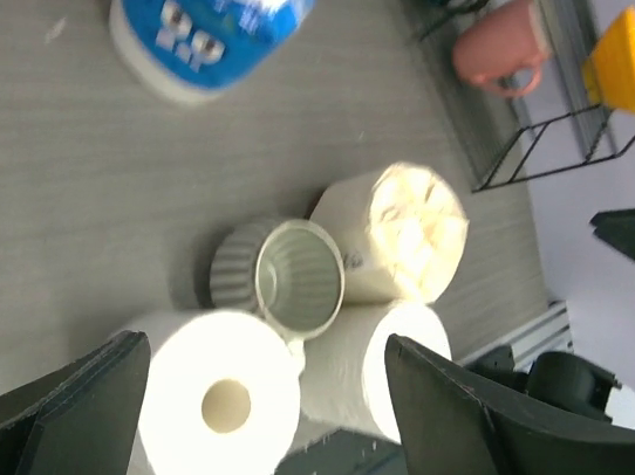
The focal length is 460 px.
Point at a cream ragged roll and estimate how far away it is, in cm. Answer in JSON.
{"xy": [396, 221], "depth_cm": 34.1}
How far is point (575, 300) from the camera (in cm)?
75.8
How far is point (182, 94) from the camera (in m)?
0.358
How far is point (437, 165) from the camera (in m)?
0.585
